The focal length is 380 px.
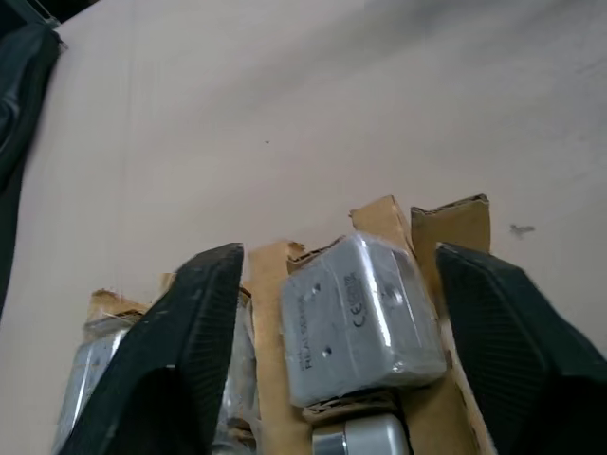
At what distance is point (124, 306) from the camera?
0.519ft

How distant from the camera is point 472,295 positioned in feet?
0.290

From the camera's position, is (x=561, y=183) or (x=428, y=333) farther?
(x=561, y=183)

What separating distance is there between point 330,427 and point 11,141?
39.0 centimetres

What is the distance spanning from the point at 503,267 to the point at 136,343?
7.5 cm

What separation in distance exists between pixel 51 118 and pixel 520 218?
44.3 cm

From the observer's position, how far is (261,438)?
110mm

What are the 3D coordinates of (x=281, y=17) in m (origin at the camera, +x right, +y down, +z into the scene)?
(-0.021, -0.175, 0.305)

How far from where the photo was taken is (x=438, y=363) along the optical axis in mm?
97

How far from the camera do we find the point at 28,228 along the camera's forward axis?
299 mm

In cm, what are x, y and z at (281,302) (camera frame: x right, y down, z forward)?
(-0.8, 2.4, 12.4)

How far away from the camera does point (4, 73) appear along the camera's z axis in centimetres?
40.2

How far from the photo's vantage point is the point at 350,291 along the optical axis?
0.103 metres

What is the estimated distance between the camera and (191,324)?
65 mm

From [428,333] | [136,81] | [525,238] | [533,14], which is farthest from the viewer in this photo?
[136,81]

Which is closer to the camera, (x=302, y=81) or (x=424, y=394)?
(x=424, y=394)

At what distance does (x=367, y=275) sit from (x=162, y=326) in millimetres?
55

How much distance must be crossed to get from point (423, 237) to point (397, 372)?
0.162 feet

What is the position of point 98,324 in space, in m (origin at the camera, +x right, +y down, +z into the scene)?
(-0.083, 0.038, 0.147)

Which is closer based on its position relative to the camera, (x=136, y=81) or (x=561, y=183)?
(x=561, y=183)

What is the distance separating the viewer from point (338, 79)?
0.782 feet

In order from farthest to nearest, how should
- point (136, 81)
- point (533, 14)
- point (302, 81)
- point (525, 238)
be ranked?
point (136, 81) → point (302, 81) → point (533, 14) → point (525, 238)

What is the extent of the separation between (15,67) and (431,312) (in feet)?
1.662
